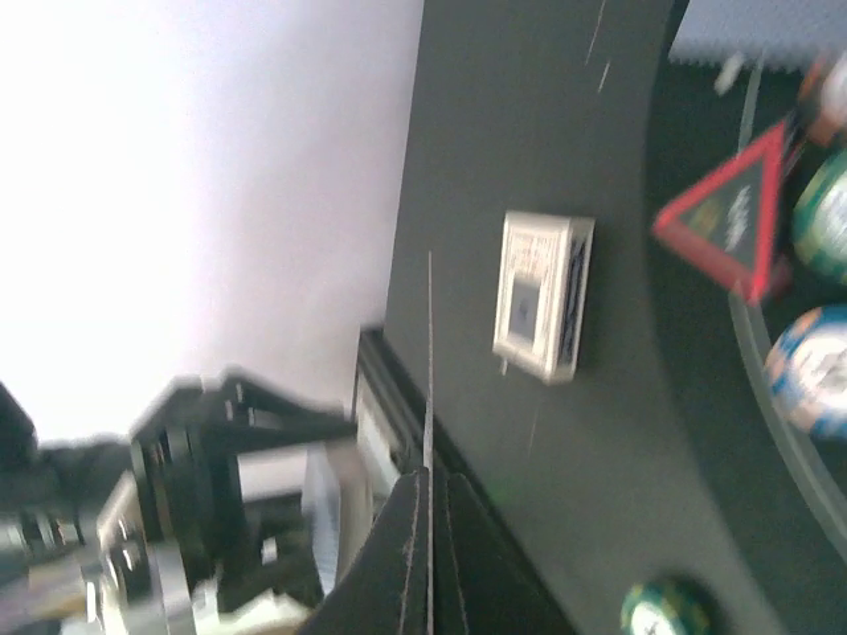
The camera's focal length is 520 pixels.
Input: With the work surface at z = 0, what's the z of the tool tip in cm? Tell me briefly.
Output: I'd estimate 17 cm.
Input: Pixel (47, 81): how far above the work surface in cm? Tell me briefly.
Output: It's 32 cm up.
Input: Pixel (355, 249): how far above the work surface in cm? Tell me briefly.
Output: It's 2 cm up.
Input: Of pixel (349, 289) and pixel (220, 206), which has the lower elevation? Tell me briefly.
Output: Pixel (349, 289) is lower.
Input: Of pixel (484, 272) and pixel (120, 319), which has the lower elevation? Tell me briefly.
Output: Pixel (484, 272) is lower.
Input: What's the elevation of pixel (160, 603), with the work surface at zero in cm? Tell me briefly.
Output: It's 22 cm up.
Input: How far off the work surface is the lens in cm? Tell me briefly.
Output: It's 20 cm up.
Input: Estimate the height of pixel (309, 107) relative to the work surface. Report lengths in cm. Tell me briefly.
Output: Its height is 9 cm.
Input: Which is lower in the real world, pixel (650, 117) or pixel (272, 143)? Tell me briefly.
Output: It's pixel (650, 117).
